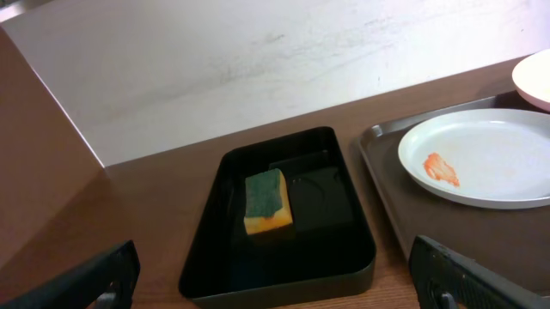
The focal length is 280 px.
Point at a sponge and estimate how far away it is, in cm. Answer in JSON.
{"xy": [268, 217], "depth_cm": 33.3}
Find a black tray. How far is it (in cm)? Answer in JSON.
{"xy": [241, 274], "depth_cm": 30.5}
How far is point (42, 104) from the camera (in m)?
0.598
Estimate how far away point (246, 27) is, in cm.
53.4
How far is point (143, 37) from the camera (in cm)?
55.0
